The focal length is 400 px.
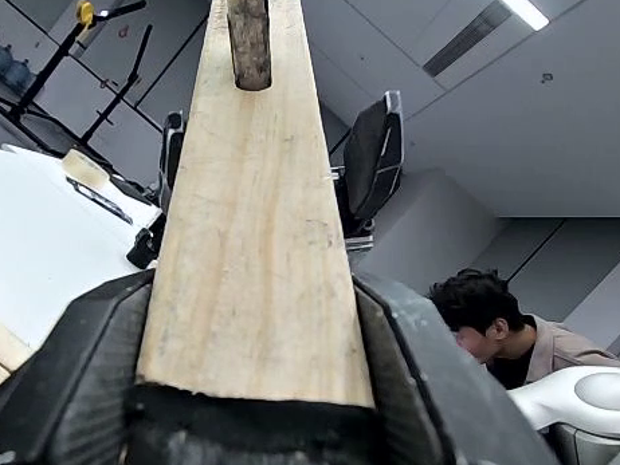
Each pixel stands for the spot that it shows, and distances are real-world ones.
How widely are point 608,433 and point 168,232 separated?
0.320 m

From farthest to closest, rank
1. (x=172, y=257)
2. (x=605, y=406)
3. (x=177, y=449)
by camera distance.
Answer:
(x=605, y=406)
(x=172, y=257)
(x=177, y=449)

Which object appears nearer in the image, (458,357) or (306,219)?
(458,357)

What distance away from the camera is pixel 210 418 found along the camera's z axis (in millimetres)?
65

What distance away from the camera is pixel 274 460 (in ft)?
0.205

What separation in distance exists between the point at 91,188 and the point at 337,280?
43.49 inches

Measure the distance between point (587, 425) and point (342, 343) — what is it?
29.2 centimetres

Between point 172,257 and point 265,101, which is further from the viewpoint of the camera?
point 265,101

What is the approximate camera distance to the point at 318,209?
101 millimetres

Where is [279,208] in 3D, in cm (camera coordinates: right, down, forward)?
(-0.8, -0.6, 10.0)

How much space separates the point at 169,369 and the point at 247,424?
17 millimetres

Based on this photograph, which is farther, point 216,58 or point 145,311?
point 216,58

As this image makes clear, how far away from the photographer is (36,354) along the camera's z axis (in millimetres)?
57

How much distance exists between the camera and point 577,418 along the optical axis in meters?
0.288

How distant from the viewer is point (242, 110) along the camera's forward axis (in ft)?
0.407

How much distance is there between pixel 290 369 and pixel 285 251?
0.093ft

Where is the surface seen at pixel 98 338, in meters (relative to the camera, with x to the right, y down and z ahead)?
(-0.034, 0.017, 0.061)

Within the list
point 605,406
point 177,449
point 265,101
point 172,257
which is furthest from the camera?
point 605,406

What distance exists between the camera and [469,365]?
2.48 inches

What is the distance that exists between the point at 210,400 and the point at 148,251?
2.413 feet

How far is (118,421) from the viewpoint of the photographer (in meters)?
0.061

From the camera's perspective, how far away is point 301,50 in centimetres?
15.2

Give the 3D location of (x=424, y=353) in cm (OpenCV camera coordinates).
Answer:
(1.7, 1.9, 6.3)
